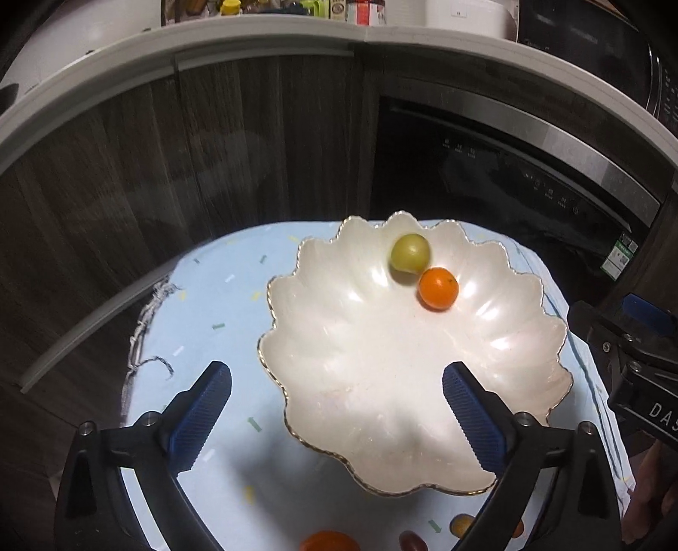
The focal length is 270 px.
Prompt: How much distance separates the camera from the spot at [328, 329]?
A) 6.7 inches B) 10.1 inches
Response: B

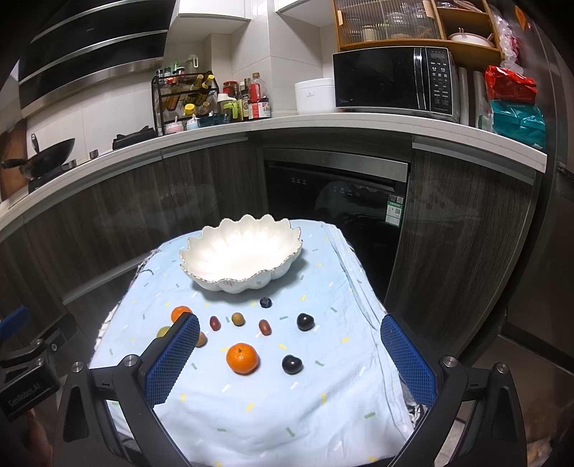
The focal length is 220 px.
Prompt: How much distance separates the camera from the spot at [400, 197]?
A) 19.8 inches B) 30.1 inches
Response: A

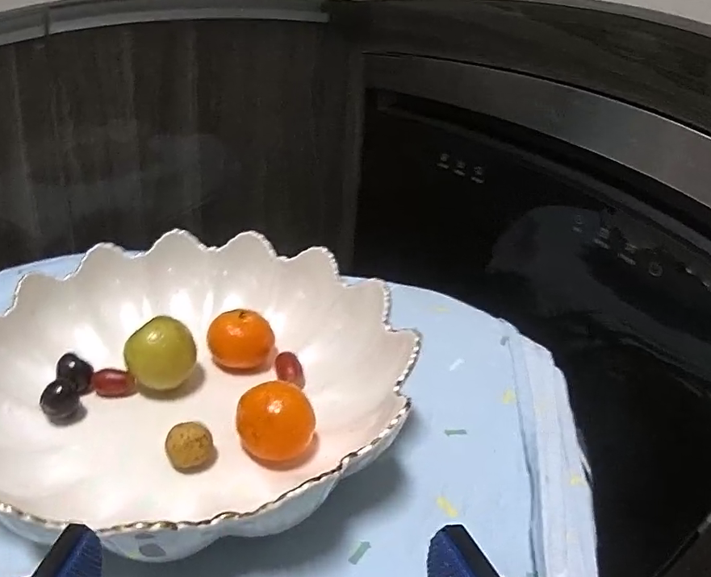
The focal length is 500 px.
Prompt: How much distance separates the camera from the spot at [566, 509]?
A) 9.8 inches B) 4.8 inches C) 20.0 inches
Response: A

